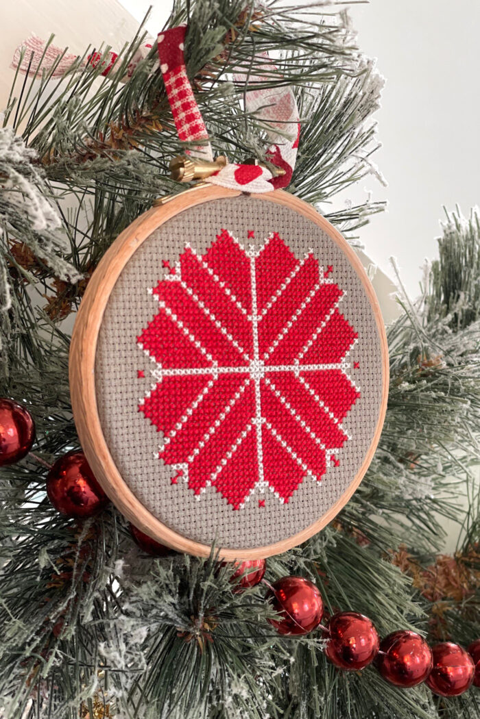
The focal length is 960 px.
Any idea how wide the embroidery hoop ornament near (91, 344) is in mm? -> Just about 88 mm.
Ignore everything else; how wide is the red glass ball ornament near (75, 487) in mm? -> I'd estimate 19 mm.
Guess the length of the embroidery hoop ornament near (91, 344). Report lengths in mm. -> Roughly 146 mm.
